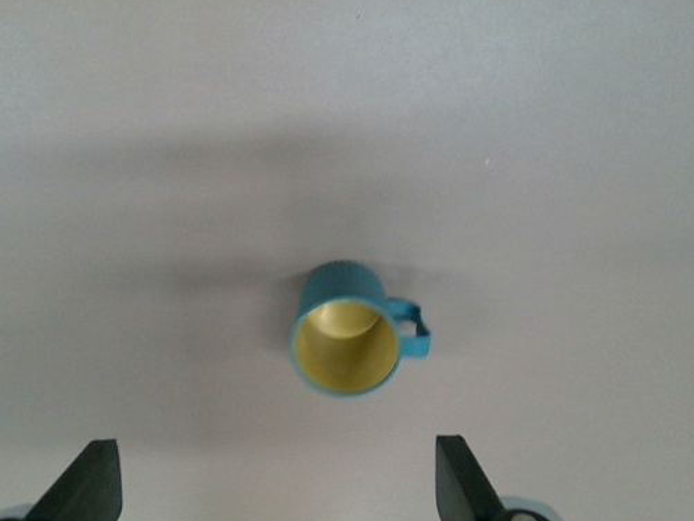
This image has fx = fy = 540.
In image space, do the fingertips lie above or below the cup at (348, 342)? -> below
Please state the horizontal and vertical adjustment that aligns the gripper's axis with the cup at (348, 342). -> right by 4.5 cm / down by 5.8 cm
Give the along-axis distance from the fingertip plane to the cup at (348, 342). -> 31.1 cm
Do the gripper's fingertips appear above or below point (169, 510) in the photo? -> above
